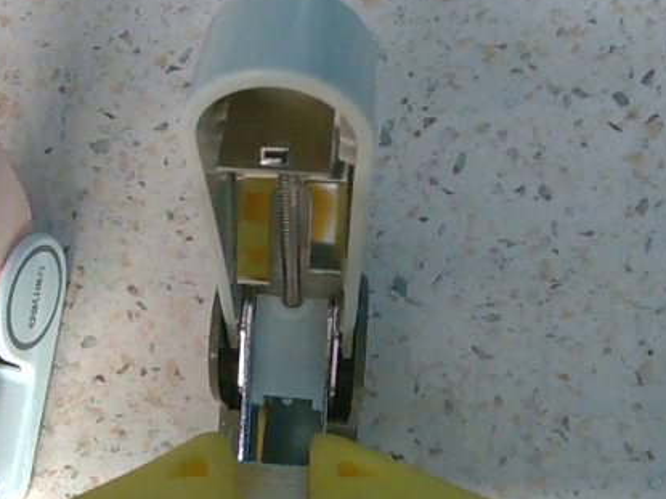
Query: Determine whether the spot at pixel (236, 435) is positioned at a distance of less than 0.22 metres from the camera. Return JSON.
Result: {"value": true}
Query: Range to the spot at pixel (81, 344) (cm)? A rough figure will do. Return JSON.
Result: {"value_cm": 13}
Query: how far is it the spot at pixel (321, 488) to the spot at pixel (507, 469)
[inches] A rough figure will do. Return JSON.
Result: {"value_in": 3}
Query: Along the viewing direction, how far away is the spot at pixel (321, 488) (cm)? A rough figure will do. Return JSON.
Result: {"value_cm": 7}
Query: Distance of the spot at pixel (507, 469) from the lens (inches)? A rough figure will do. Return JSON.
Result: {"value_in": 5}
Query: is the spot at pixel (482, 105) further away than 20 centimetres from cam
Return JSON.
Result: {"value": false}
